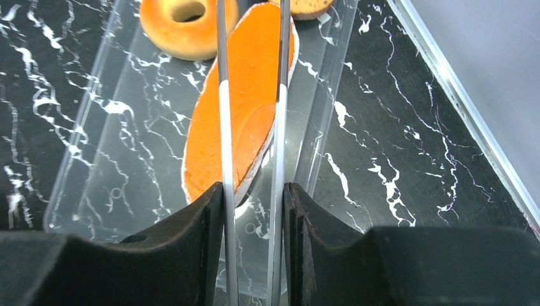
> closer to camera: the point at column 139, row 235 or the point at column 214, row 173?
point at column 139, row 235
> I'm trying to figure out how much farther back the point at column 147, row 41 is than the long loaf at column 245, row 95. Any idea, in centimetres? Number only.
5.3
> Which of the point at column 187, row 157 and the point at column 76, row 74 is at the greater distance from the camera?
point at column 76, row 74
